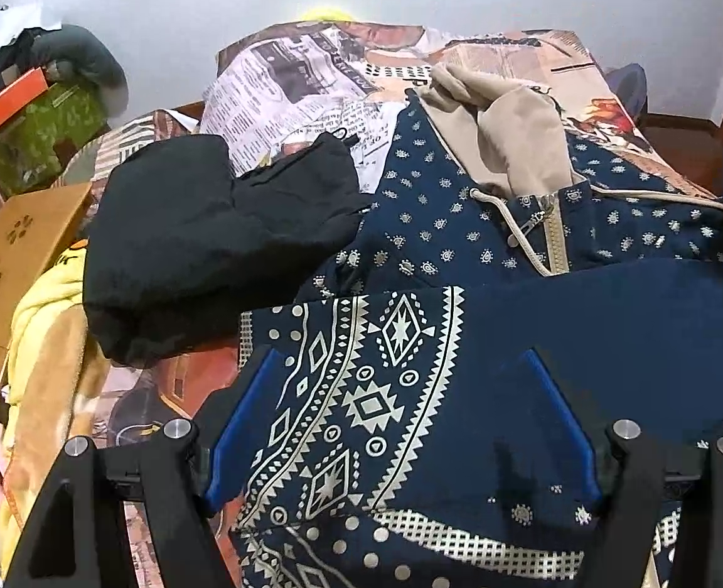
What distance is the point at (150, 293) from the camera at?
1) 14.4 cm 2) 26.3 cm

2

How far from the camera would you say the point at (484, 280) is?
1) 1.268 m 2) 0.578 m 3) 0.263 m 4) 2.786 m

3

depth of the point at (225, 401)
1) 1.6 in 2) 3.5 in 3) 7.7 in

2

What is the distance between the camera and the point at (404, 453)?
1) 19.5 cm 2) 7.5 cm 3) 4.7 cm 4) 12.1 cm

1

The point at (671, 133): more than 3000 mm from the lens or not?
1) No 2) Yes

1

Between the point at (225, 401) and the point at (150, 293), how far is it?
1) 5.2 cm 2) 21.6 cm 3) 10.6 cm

2

